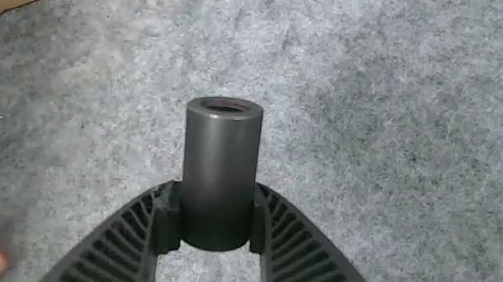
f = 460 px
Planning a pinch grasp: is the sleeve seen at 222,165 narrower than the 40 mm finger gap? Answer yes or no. Yes
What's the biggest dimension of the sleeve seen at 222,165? Around 4 cm, longest side.
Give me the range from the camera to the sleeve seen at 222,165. Around 12 cm.
